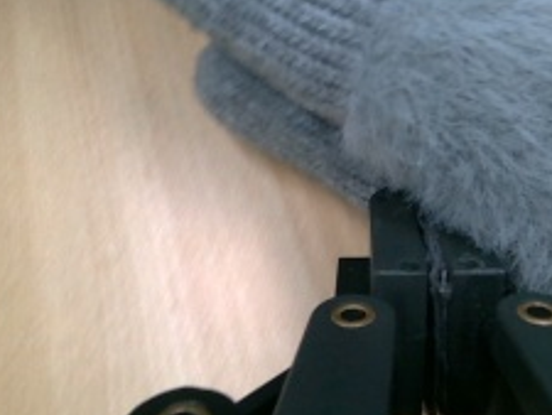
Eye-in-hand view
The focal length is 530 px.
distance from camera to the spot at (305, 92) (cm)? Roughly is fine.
10
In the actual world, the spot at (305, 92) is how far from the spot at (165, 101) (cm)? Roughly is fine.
7
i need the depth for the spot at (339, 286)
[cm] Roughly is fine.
9
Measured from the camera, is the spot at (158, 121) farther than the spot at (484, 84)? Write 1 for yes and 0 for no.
1
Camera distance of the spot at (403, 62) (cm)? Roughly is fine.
9
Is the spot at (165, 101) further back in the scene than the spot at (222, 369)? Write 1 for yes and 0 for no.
1
